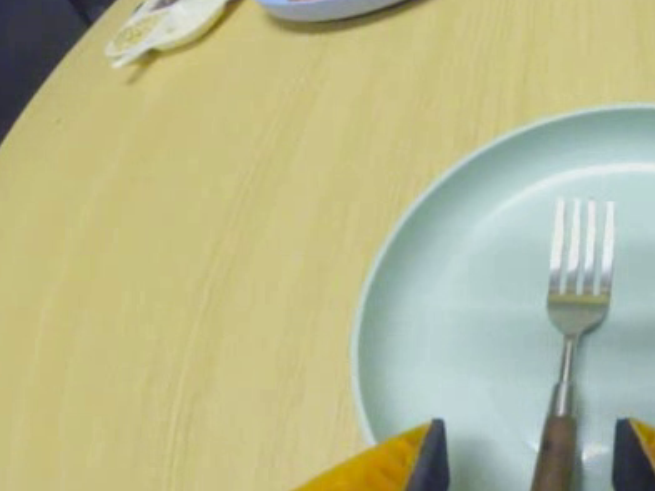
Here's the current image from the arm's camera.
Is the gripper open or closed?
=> Open
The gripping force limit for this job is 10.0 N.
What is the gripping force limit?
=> 10.0 N
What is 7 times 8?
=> Seven times eight is 56.
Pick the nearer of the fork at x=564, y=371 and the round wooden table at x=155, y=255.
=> The fork
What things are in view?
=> A fork, plate, table, gripper fingers, and partly visible items at the top
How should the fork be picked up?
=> Gently, by its handle
